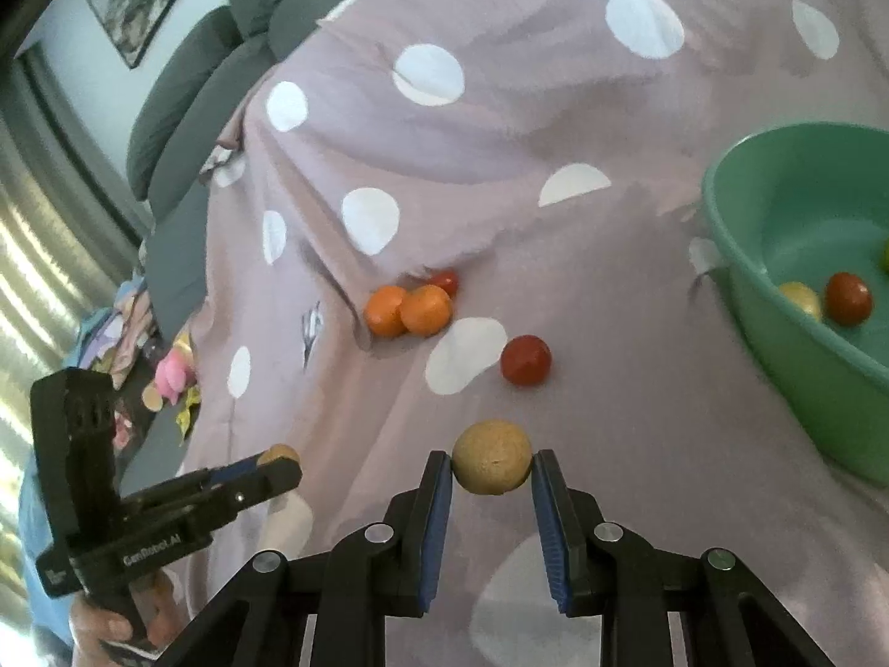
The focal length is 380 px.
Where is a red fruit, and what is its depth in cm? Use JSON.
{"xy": [525, 359], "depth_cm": 20.5}
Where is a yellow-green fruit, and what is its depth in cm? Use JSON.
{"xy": [491, 454], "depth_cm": 11.1}
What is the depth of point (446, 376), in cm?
26.1
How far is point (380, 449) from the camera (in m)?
0.23
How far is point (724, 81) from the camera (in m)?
0.22
